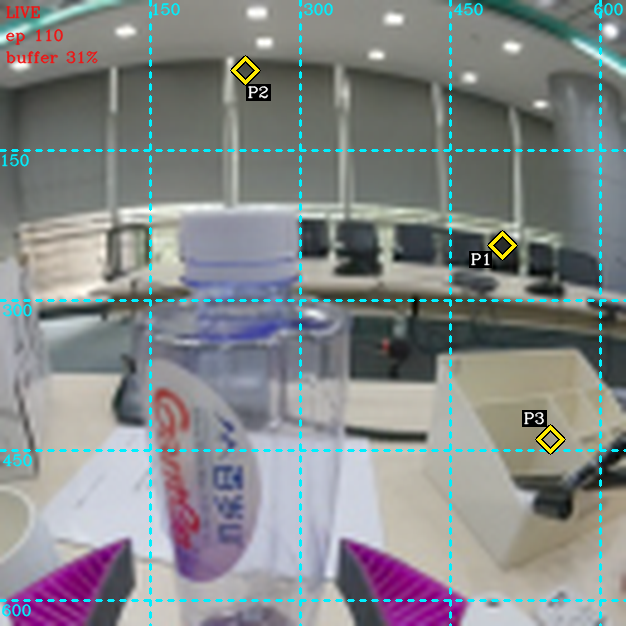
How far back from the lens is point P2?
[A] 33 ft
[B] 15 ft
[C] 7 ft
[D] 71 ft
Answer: [B]
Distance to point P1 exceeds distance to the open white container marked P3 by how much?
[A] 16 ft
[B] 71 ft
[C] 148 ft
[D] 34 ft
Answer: [A]
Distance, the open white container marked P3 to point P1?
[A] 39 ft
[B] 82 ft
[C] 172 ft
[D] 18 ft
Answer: [D]
